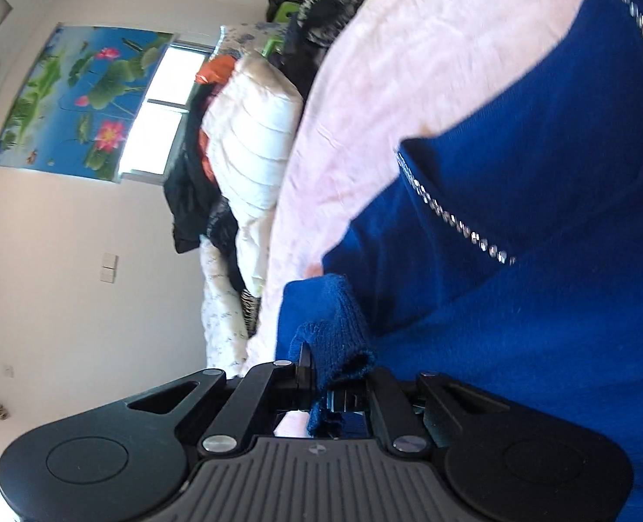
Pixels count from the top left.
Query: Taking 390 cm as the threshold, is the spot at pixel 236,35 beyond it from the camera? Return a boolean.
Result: false
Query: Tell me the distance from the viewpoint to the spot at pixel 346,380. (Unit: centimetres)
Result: 9.6 cm
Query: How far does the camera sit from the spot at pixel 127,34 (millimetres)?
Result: 1610 mm
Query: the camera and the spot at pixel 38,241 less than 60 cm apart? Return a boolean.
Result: false
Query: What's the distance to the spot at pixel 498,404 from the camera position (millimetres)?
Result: 66 mm
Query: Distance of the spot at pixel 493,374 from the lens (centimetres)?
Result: 12.4 cm
